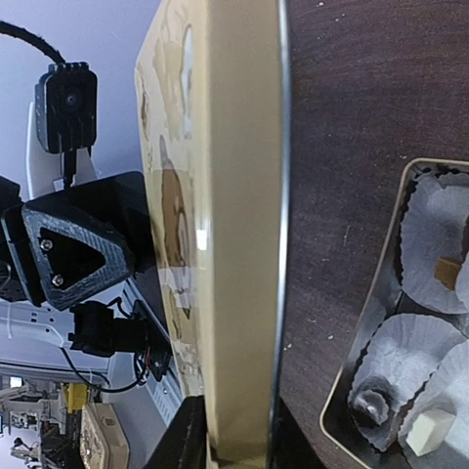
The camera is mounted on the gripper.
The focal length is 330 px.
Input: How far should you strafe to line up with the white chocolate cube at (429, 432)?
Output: right 121 millimetres
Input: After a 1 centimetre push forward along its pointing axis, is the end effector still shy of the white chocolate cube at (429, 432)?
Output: yes
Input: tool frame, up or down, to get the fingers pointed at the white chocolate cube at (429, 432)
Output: down
